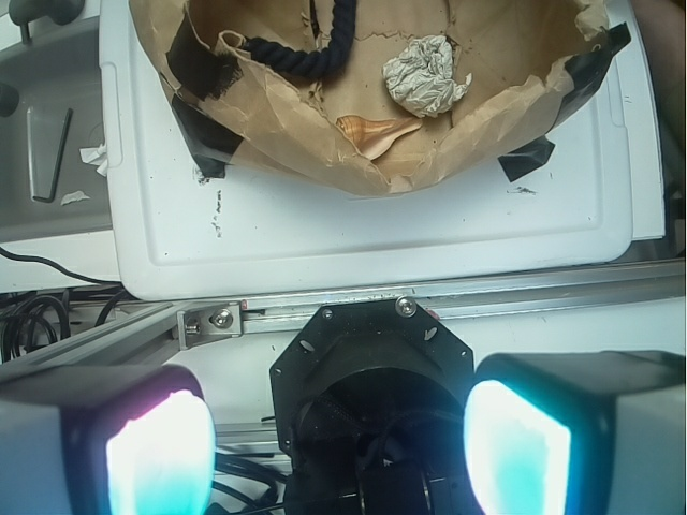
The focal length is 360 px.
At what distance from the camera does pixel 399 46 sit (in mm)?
270

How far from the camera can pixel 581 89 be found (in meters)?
0.157

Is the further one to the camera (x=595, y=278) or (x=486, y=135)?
(x=595, y=278)

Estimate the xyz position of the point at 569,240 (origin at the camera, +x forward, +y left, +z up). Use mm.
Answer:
(275, -195, 17)

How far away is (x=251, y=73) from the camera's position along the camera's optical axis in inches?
6.11

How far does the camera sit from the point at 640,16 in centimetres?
27.0

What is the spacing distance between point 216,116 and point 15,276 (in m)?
0.313

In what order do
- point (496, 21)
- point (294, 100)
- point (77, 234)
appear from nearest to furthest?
1. point (294, 100)
2. point (496, 21)
3. point (77, 234)

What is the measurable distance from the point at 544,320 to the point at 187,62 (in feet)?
0.994

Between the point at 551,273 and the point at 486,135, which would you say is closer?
the point at 486,135

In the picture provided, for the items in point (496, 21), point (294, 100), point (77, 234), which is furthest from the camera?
point (77, 234)

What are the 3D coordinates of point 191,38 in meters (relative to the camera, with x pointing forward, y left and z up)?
(0.154, 0.061, 0.102)

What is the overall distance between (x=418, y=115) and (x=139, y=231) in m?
0.243

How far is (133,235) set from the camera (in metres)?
0.292

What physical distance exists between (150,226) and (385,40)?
243mm

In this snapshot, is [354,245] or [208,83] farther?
[354,245]

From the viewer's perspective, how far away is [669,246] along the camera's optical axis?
27.2cm

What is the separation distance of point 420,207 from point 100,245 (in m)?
0.295

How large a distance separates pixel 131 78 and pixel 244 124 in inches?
7.69

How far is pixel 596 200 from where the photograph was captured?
0.275 metres

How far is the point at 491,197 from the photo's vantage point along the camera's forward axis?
0.913ft

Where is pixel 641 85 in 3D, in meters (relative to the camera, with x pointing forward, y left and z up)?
(0.272, -0.272, 0.153)

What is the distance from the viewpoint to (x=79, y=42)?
1.086ft
